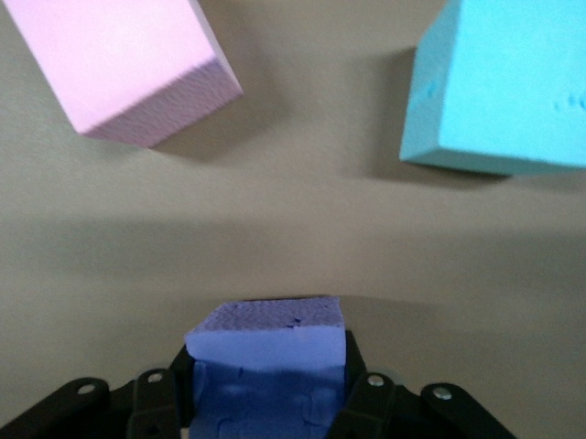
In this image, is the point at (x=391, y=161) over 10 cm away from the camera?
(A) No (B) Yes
B
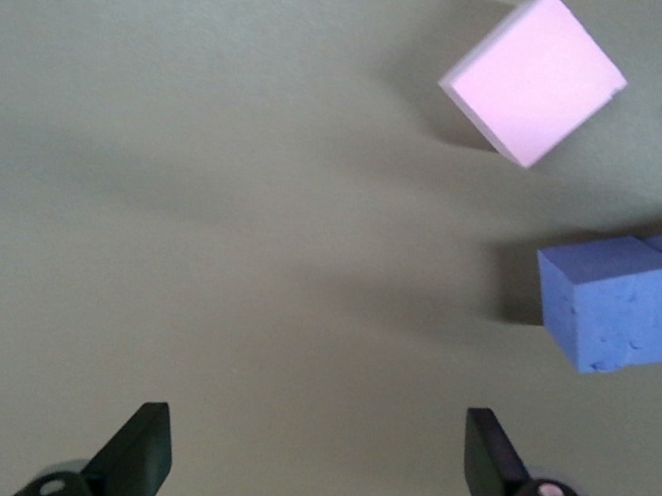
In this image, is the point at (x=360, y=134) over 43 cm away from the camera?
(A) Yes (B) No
B
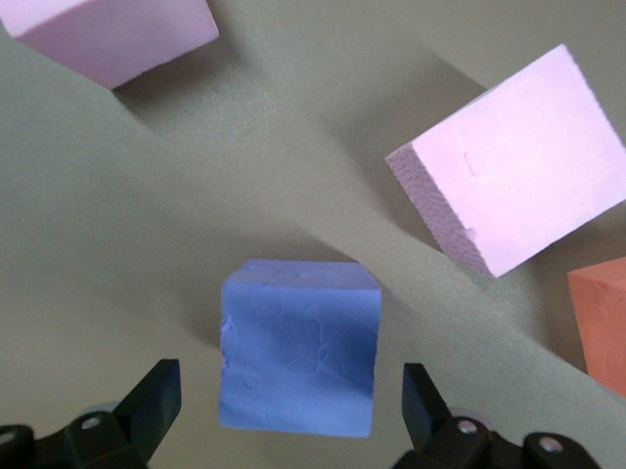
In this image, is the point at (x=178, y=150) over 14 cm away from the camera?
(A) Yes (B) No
A
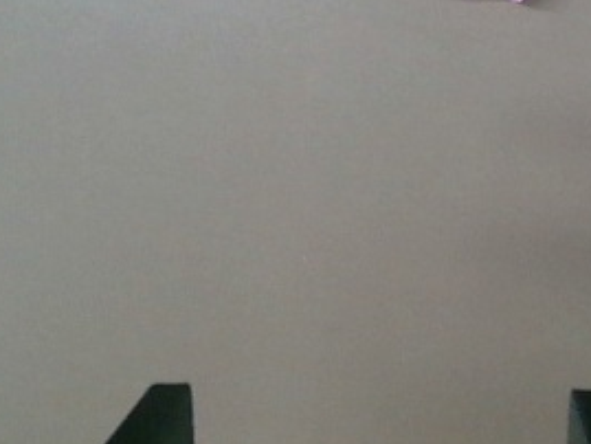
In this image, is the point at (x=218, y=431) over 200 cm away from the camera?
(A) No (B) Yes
A
